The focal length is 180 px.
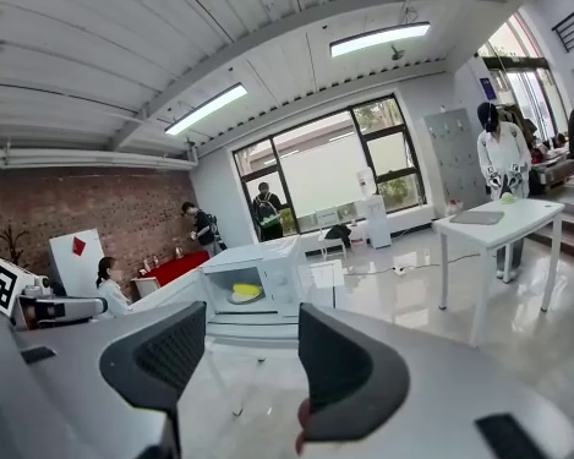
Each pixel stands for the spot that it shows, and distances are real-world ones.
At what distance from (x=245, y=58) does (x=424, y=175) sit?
3.540 meters

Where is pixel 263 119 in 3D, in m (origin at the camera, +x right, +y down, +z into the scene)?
(-0.399, -2.134, 3.210)

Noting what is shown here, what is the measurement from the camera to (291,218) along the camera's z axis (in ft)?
12.712

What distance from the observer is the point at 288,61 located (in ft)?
6.124

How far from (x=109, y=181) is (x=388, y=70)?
5.101 meters

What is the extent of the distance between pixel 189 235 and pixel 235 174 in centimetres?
165.6

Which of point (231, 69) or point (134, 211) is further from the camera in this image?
point (134, 211)

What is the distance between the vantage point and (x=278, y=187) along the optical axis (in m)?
3.822

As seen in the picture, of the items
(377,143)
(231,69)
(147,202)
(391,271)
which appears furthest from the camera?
(377,143)

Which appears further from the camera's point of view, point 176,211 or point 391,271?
point 176,211

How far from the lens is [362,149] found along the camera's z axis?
3.332 m

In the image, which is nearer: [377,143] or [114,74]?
[114,74]

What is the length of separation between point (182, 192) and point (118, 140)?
1.869m

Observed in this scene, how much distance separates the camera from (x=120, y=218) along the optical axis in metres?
2.144

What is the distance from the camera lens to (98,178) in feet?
6.046

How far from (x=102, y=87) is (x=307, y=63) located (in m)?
2.553

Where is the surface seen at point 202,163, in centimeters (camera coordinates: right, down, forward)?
(-190.5, -151.6, 376.8)

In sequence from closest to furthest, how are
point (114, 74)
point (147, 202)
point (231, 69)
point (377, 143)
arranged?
point (114, 74)
point (231, 69)
point (147, 202)
point (377, 143)

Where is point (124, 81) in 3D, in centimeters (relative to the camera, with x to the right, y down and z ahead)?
(-164.4, -155.6, 111.9)

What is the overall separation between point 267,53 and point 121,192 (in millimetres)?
2948

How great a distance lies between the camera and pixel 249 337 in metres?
0.660

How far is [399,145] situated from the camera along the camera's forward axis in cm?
320.0

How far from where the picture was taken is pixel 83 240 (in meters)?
1.217
